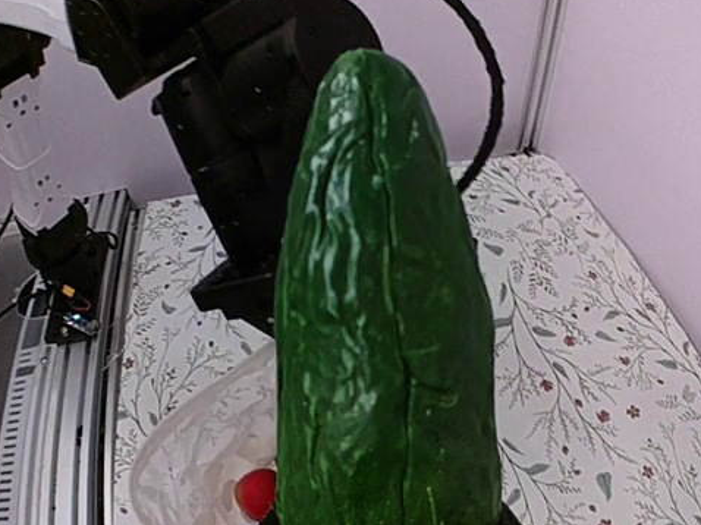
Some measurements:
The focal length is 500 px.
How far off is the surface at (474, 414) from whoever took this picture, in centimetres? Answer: Around 7.2 cm
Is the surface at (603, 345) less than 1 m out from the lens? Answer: Yes
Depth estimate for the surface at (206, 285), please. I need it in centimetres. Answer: Around 26.6 cm
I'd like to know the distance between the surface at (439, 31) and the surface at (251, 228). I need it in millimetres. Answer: Around 605 mm
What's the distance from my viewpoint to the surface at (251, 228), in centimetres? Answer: Around 25.9 cm
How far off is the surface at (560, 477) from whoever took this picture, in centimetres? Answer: Around 43.4 cm
